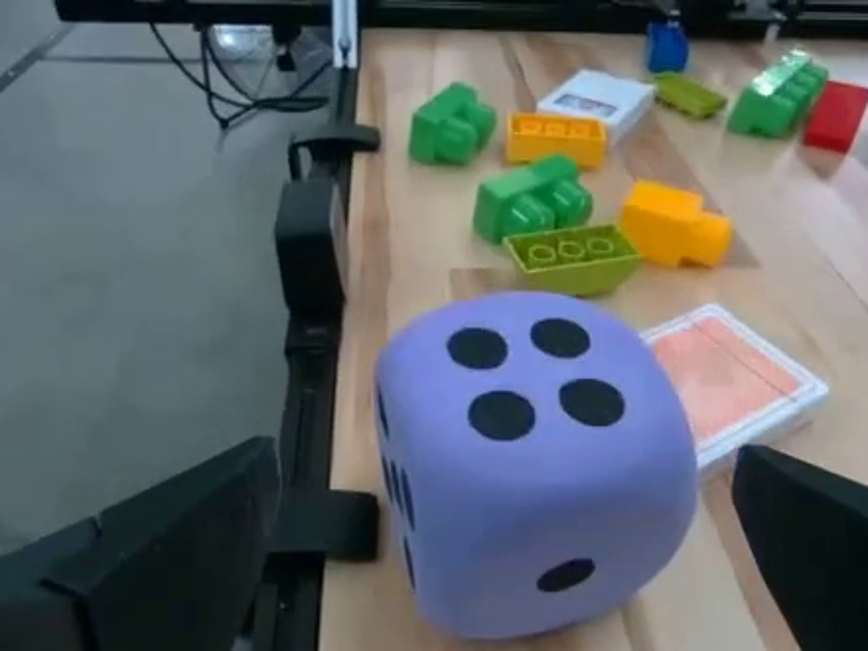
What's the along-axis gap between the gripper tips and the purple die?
About 1.7 inches.

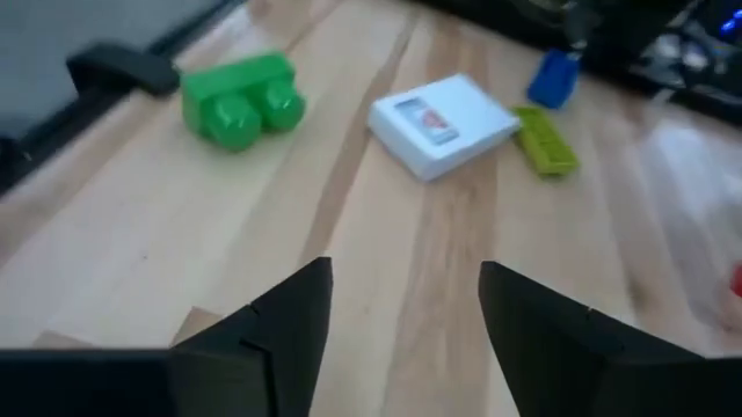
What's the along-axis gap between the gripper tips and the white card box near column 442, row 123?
About 6.2 inches.

